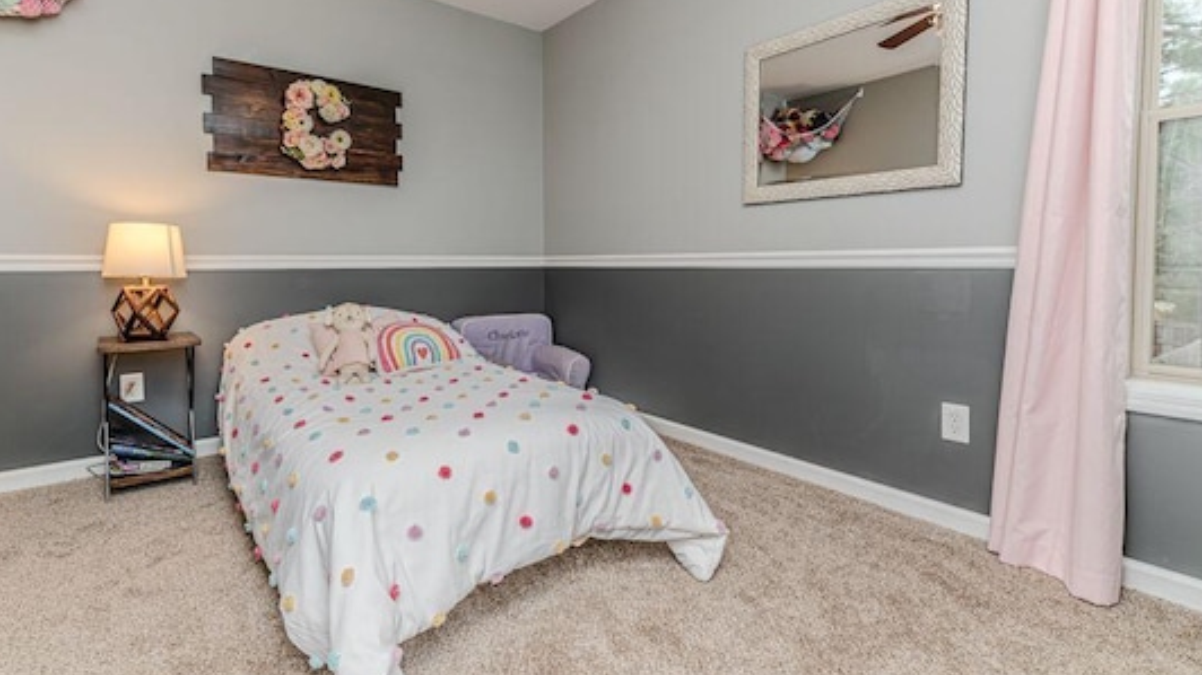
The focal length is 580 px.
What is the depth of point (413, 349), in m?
2.39
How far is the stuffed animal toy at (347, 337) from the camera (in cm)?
229.6
